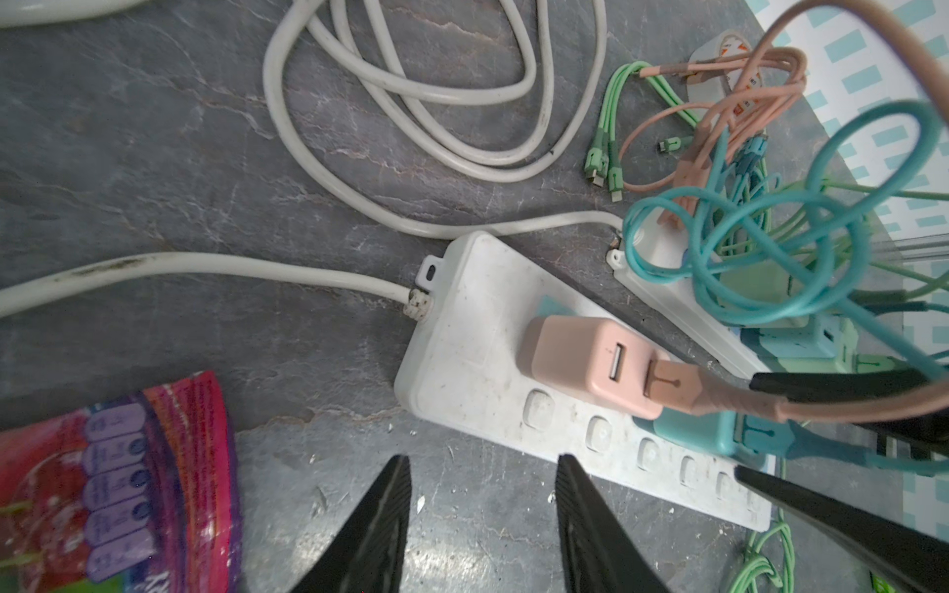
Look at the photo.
The remaining forward travel before the fingers are even with the power strip seen at [462, 386] is 4.1 cm.
